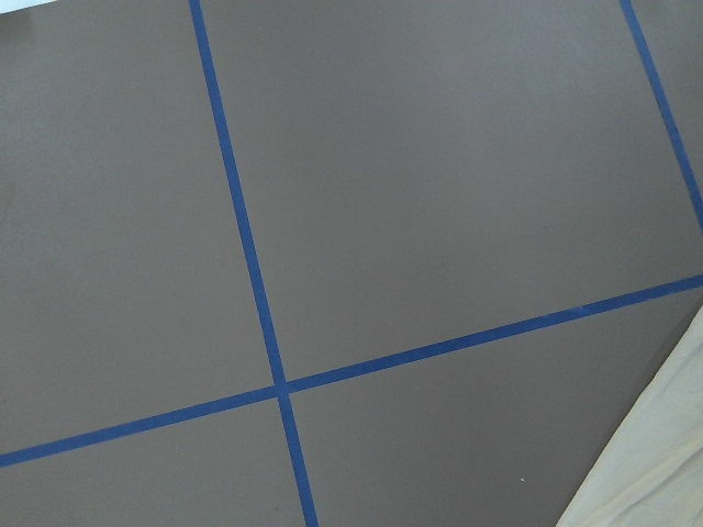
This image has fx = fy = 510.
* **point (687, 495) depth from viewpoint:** 0.422 metres
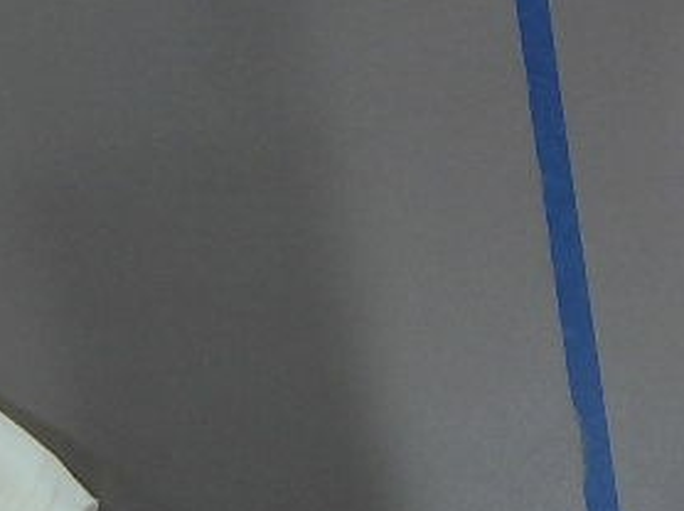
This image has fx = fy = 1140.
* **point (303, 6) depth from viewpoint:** 0.344 metres
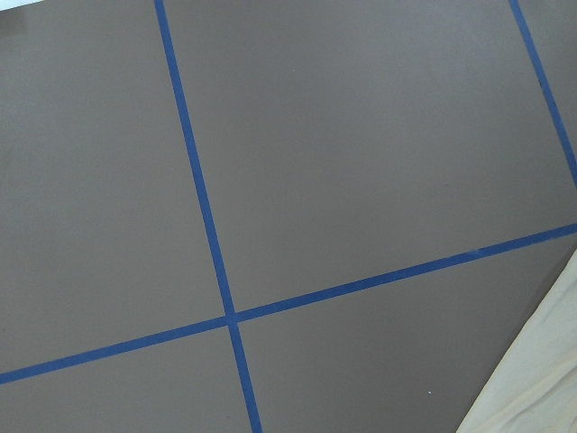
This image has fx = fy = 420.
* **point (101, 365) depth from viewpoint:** 0.422 metres
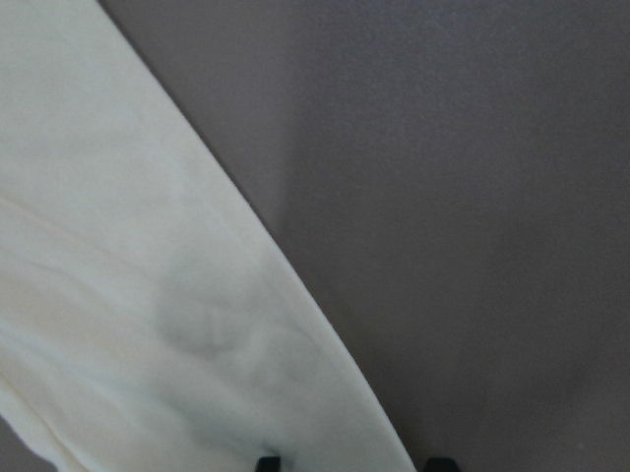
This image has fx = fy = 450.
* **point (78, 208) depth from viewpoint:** 0.147 metres
